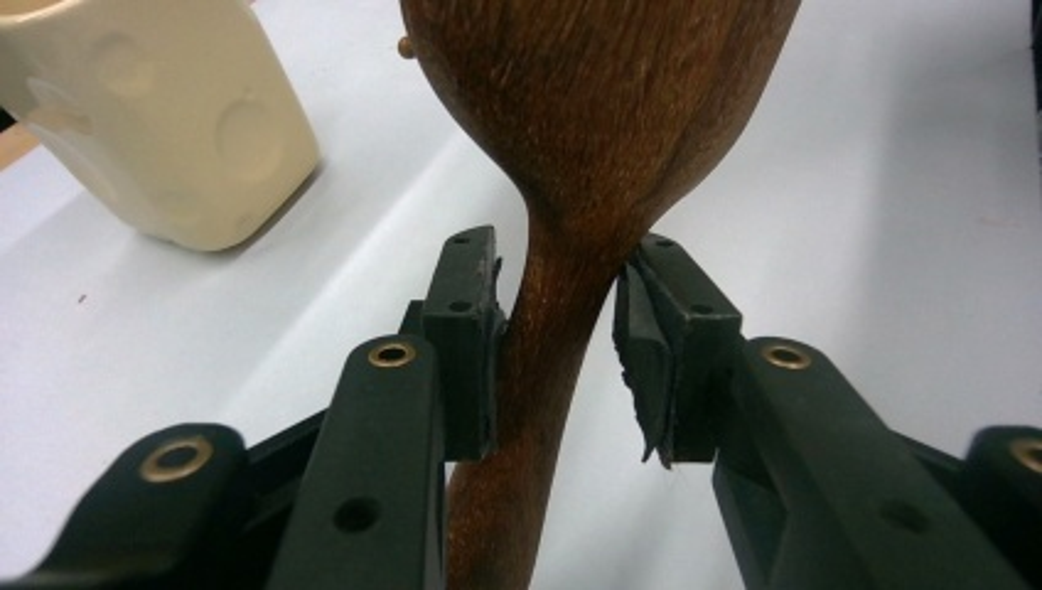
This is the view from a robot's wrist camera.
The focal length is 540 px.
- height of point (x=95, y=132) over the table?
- 7.2 centimeters
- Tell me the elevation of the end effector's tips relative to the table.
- 7.6 centimeters
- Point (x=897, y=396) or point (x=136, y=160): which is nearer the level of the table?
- point (x=897, y=396)
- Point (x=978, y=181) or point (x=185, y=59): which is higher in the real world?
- point (x=185, y=59)
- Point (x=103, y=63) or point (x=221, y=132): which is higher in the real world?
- point (x=103, y=63)
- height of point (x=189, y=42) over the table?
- 8.6 centimeters
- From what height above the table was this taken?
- 16.6 centimeters
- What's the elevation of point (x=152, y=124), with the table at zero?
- 7.0 centimeters
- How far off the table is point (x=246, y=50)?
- 7.2 centimeters
